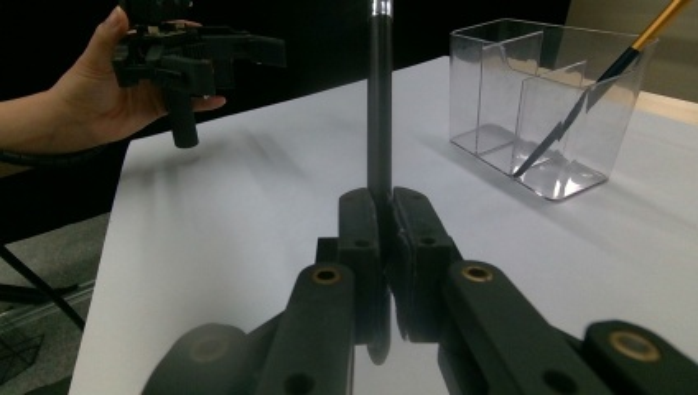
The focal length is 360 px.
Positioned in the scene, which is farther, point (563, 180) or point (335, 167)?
point (335, 167)

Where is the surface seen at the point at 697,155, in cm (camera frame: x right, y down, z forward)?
(27.1, -3.3, 27.6)

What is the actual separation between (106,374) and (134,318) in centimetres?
3.6

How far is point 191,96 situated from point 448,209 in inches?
10.47

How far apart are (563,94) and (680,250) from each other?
0.114 meters

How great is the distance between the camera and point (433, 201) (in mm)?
277

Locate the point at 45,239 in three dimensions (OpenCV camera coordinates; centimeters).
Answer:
(-125.0, 17.1, 146.4)

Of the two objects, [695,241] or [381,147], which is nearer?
[381,147]

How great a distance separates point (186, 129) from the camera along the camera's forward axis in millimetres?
348

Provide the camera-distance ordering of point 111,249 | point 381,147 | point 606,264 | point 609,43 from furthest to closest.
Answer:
point 111,249, point 609,43, point 606,264, point 381,147

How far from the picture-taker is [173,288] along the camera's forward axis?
9.44 inches

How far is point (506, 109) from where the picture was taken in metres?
0.266

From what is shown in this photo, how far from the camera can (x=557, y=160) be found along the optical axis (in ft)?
0.812

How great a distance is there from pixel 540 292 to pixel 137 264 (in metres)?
0.273

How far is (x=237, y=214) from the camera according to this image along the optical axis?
0.297 meters

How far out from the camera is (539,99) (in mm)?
240

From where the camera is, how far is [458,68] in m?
0.295
